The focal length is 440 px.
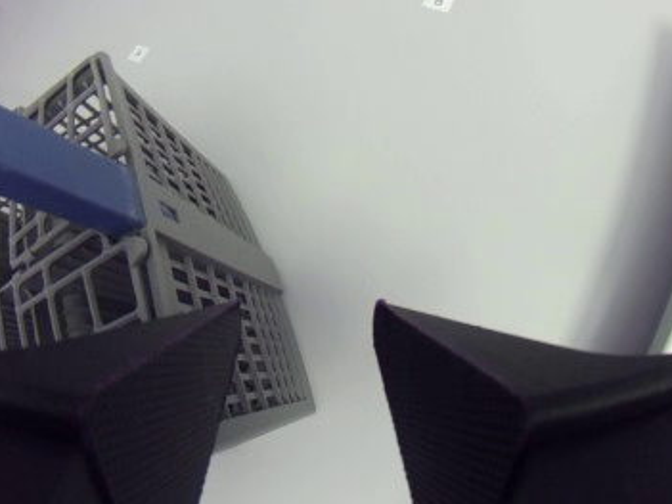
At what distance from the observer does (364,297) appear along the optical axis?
213 mm

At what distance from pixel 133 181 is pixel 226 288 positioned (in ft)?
0.183

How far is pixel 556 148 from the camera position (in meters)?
0.204

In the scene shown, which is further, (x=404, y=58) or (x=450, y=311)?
(x=404, y=58)

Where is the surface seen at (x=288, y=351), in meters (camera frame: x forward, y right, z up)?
(0.199, -0.022, -0.047)

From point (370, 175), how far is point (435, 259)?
57 millimetres

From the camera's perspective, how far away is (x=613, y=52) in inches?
8.07

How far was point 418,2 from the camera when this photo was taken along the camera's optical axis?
0.245 metres

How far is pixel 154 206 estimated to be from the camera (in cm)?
14.3

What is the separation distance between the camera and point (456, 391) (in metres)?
0.077

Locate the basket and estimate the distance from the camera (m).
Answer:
(81,240), 0.146 m

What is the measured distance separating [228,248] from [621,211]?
0.630 feet

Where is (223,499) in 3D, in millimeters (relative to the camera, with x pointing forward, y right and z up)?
(204, -58, -136)

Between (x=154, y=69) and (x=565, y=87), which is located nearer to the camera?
(x=565, y=87)

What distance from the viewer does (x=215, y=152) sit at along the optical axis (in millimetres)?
255

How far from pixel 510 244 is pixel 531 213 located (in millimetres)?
19

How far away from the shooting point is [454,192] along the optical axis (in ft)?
0.701

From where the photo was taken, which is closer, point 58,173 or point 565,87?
point 58,173
